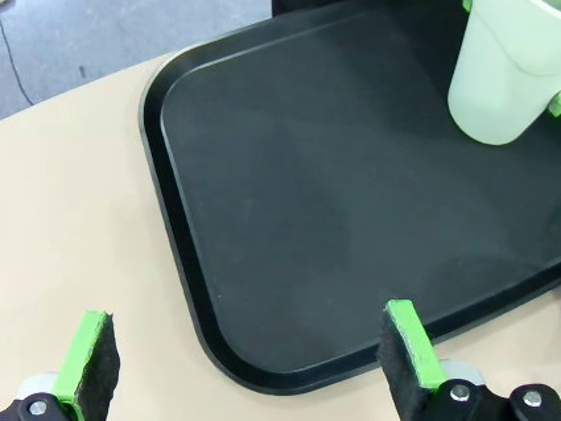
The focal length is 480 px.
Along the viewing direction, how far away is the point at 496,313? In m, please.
roughly 0.296 m
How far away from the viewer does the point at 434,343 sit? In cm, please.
roughly 29.6 cm
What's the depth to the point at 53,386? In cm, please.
roughly 10.1 cm
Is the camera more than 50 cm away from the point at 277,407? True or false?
false
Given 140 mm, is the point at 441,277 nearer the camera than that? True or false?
false
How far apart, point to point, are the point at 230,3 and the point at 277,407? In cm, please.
roughly 135.4 cm
